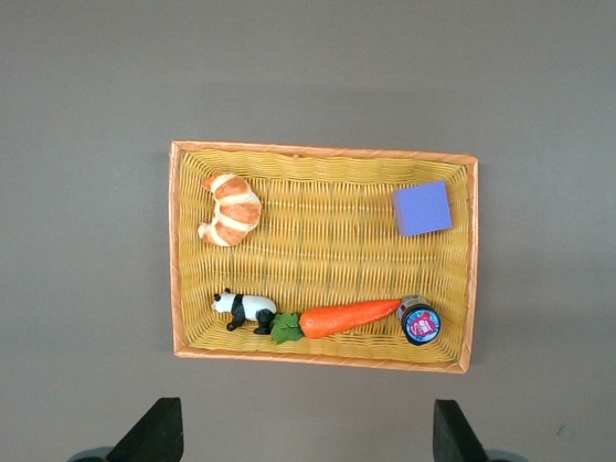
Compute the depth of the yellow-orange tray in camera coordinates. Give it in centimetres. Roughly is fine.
About 62 centimeters.

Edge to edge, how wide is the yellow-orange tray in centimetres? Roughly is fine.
About 28 centimeters.

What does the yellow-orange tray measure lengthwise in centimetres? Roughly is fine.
About 40 centimeters.

